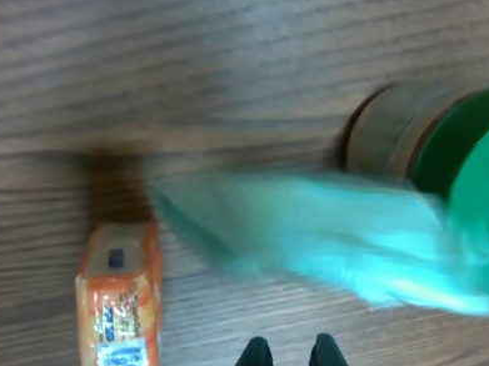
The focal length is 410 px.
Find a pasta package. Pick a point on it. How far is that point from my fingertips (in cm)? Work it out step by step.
Where the fingertips would meet: pixel (279, 356), depth ≈ 9.5 cm
Pasta package: pixel (116, 287), depth ≈ 13.5 cm
Forward = object depth − fingertip depth = 13.5 − 9.5 = 4.0 cm
Right of the fingertips ≈ -5.5 cm
Down from the fingertips ≈ -0.9 cm
Total distance = √(forward² + right² + down²) = √(4.0² + (-5.5)² + (-0.9)²) = 6.9 cm
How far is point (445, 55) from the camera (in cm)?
18.5
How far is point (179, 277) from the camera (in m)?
0.196
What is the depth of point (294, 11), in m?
0.166
